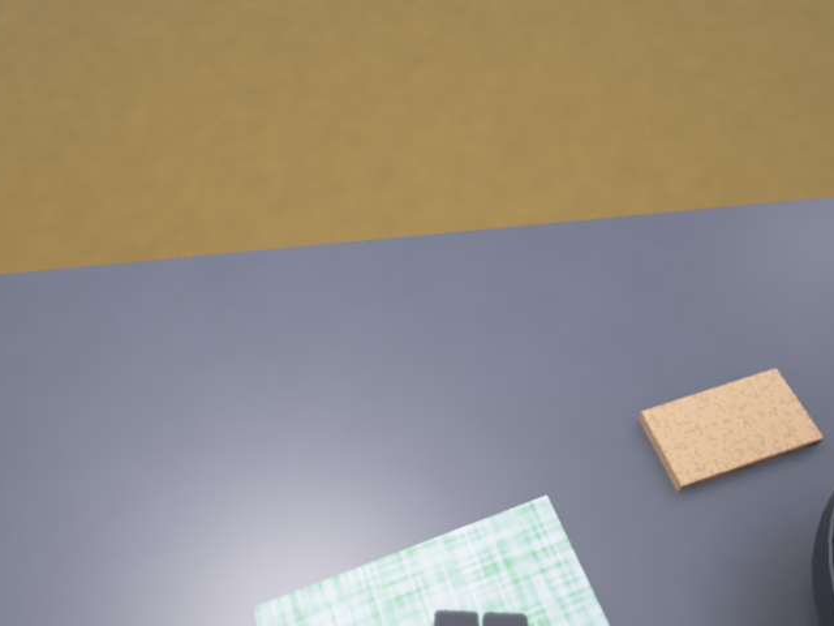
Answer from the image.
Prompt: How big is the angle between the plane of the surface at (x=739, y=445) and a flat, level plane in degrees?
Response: about 0 deg

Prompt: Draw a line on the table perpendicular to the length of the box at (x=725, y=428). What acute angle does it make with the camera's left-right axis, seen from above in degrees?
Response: about 77 deg

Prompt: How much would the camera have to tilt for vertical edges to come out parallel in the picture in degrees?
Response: about 56 deg

